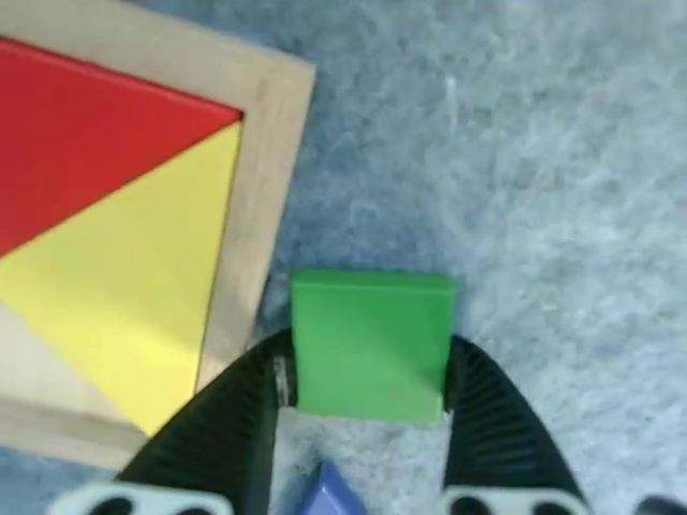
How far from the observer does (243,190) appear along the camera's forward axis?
9.3 centimetres

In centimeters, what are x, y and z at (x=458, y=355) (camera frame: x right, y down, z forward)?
(2.3, 2.2, 10.9)

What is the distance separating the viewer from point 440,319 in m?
0.105

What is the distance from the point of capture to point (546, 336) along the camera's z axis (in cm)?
11.9

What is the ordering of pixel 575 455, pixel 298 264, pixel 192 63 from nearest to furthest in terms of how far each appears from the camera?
pixel 192 63 → pixel 298 264 → pixel 575 455

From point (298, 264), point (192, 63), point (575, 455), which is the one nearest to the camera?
point (192, 63)

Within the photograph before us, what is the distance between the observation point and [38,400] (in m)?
0.132

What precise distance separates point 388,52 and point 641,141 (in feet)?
0.171

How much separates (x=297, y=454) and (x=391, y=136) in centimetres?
9.8

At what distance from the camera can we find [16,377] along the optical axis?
13.0cm

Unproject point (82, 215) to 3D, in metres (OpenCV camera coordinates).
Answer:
(-0.054, -0.009, 0.097)

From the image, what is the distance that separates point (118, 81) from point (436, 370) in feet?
0.283

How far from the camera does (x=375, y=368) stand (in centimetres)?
11.2

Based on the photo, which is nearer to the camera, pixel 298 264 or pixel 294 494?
pixel 298 264

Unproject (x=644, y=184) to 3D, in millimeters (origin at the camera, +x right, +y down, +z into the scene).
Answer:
(59, -15, 99)

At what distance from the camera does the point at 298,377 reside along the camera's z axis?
115 millimetres

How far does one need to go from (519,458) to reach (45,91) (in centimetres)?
10.3

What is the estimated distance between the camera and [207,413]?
0.091 metres

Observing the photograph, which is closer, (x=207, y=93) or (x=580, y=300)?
(x=207, y=93)

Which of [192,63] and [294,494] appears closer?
[192,63]

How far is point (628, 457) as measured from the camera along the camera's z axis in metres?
0.139

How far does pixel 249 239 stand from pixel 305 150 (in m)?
0.021

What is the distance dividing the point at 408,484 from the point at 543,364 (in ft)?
0.193
